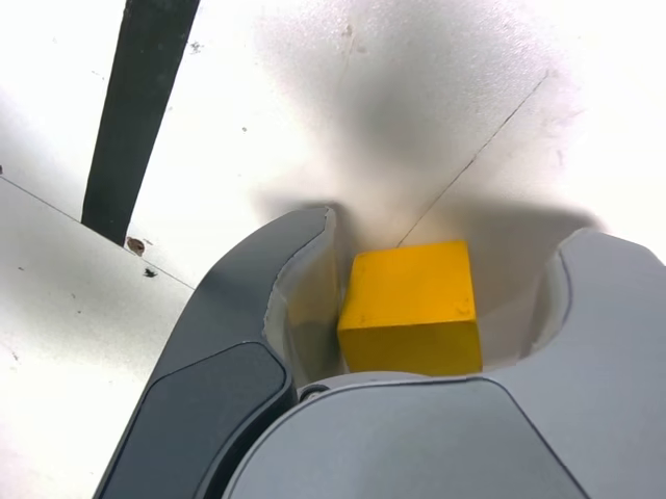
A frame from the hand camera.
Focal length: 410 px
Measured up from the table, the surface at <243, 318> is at 0.069 meters.
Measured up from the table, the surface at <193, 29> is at 0.000 meters.
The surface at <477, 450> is 0.093 meters above the table.
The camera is 0.123 meters above the table.
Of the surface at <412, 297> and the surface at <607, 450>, the surface at <607, 450> is higher.
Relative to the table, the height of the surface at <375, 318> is 0.038 meters.
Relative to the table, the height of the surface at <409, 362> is 0.042 meters.
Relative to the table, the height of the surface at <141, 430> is 0.094 meters.
